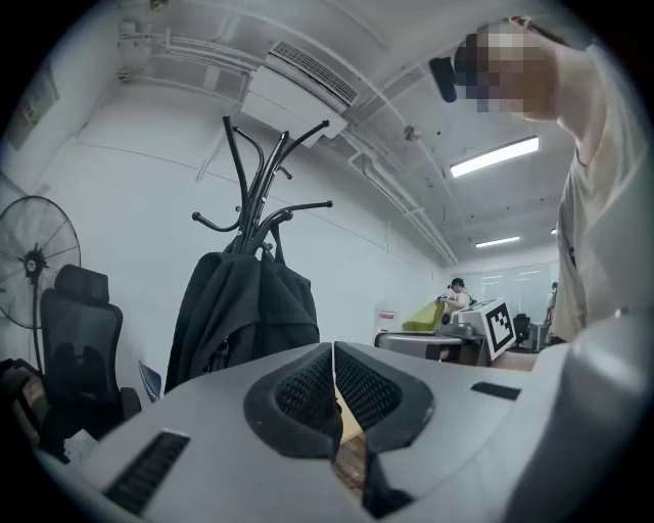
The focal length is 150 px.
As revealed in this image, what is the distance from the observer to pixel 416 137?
1.155m

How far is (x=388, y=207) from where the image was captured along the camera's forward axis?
266.9cm

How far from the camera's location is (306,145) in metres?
1.455

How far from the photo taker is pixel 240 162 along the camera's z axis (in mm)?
250

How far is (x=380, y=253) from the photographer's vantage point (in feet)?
7.709

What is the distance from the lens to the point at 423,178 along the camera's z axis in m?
2.501

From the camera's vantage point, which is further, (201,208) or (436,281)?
(436,281)

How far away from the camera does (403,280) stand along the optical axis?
2733mm

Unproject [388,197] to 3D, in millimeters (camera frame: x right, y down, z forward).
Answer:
(882, -951, 2066)

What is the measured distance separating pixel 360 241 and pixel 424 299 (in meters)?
2.660

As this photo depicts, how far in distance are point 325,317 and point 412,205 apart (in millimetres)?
2081

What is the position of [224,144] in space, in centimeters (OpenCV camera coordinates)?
(-98.0, -111.8, 107.6)

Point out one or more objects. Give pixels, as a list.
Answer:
- backpack [245, 317]

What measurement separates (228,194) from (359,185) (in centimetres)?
183.0

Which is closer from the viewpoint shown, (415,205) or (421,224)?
(415,205)

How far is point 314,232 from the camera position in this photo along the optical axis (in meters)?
1.632

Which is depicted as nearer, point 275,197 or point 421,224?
point 275,197

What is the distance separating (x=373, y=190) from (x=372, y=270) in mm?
1377
